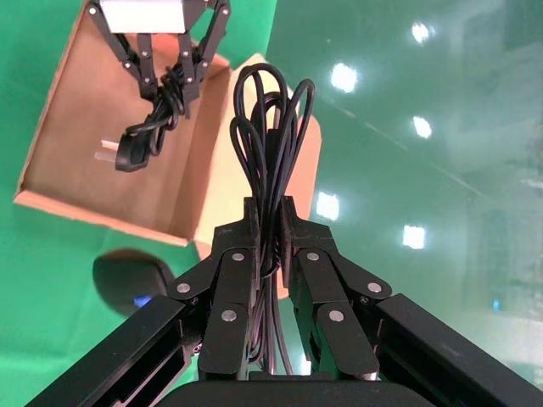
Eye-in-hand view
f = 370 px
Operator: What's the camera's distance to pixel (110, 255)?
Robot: 0.397 m.
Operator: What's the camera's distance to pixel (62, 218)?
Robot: 0.370 m.
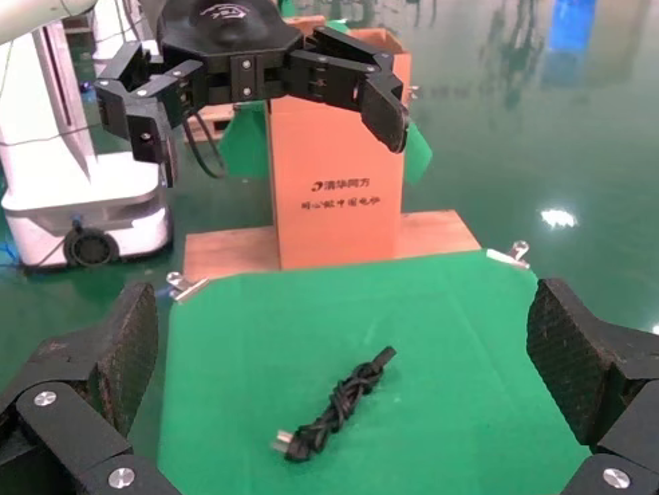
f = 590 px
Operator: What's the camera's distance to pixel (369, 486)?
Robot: 0.638 m.
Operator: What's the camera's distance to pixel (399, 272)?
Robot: 0.996 m.
